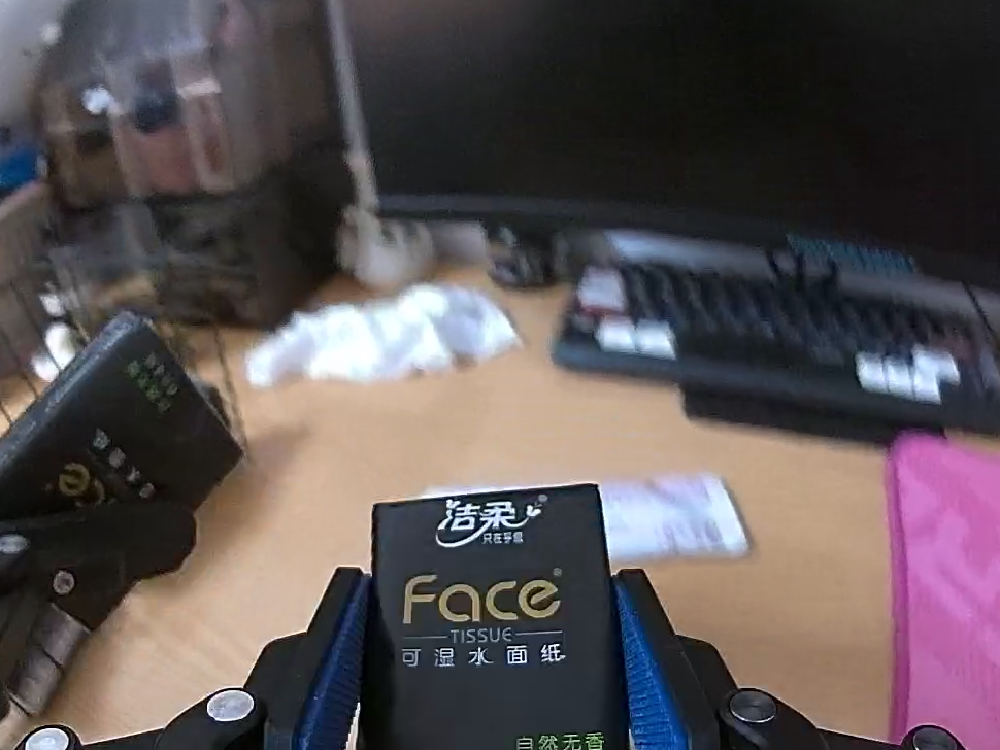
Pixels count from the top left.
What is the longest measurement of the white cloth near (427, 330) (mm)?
That's around 192 millimetres.
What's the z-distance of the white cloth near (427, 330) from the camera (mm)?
Its depth is about 432 millimetres.
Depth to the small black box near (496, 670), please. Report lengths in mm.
Roughly 104 millimetres from the viewpoint.
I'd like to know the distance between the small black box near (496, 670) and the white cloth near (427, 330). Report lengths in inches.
I'd say 13.6 inches.
